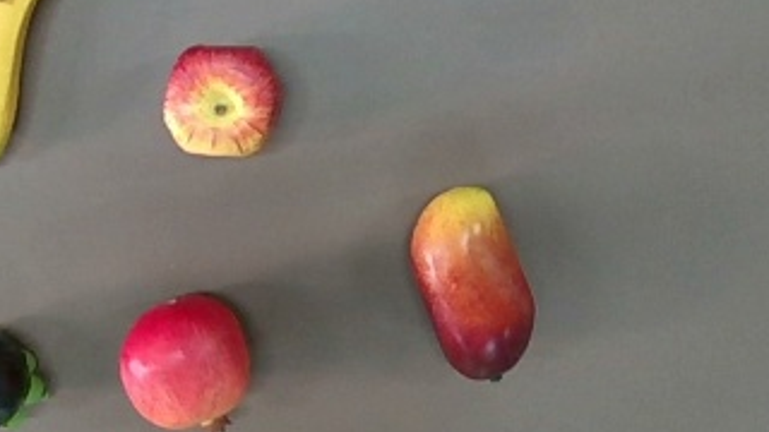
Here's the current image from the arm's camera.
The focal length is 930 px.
**Question:** Need depth of the banana at (18, 6) from the camera.
**Answer:** Looks like 20.6 inches.

**Question:** What's the grasp width for the apple at (219, 102)?
**Answer:** I'd estimate 2.5 inches.

